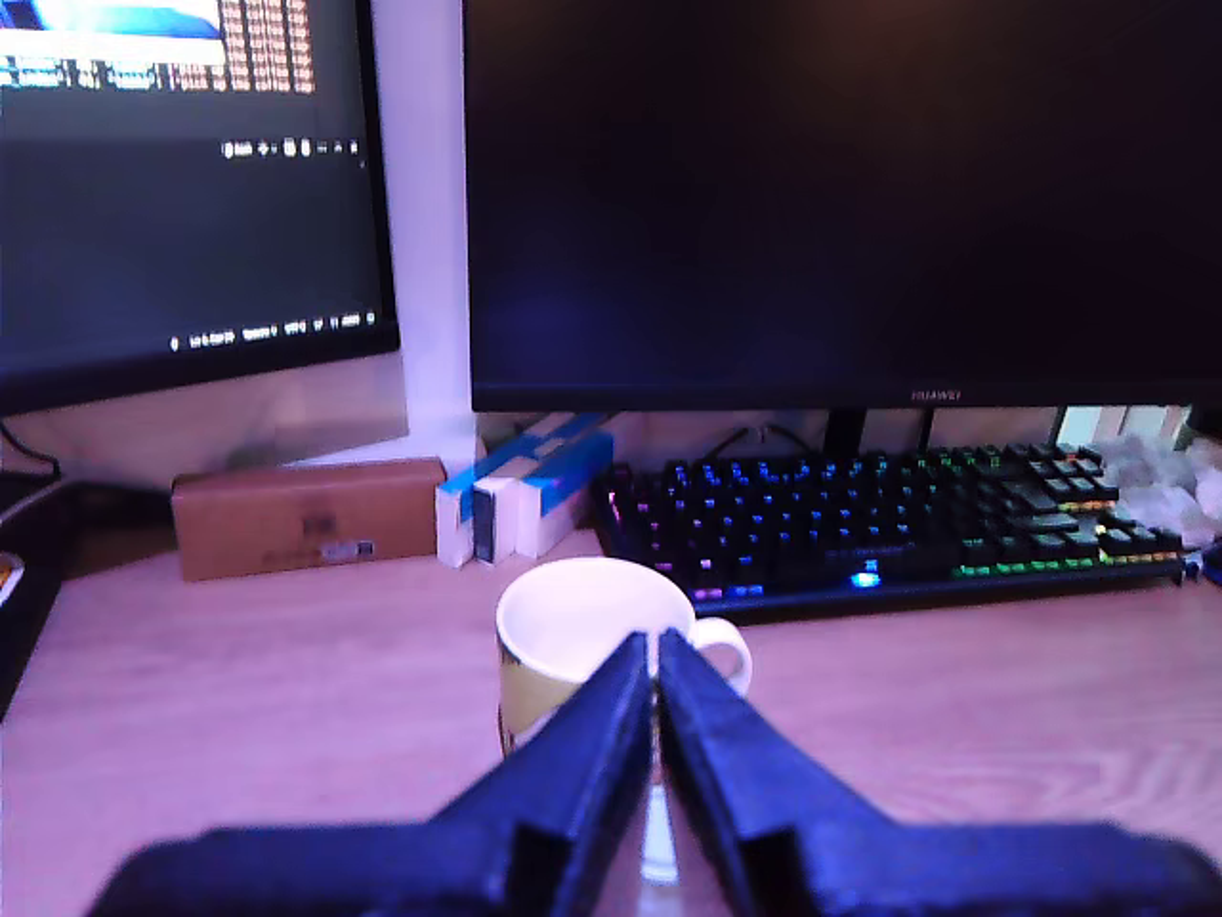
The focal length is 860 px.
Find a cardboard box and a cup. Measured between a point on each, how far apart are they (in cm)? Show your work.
Cardboard box: pixel (243, 524), depth ≈ 48.2 cm
Cup: pixel (566, 612), depth ≈ 38.8 cm
Offset across the image ≈ 18.8 cm
Depth offset = 48.2 − 38.8 = 9.4 cm
Straight-line distance = √(offset across the image² + depth offset²) = √(18.8² + 9.4²) = 21.0 cm
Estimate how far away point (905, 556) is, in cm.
49.3
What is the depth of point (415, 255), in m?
0.52
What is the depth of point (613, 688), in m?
0.11
